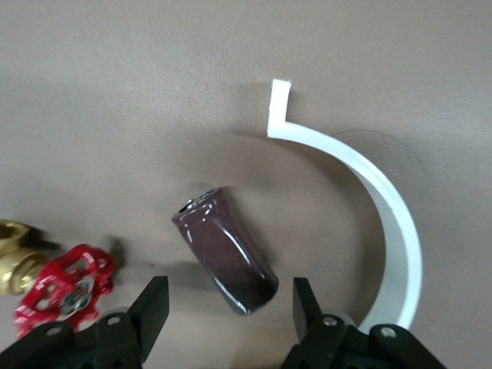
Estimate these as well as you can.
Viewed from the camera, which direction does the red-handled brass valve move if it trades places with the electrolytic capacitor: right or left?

right

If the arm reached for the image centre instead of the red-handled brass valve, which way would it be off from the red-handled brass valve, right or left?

right

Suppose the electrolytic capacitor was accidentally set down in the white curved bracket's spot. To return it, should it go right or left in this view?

left

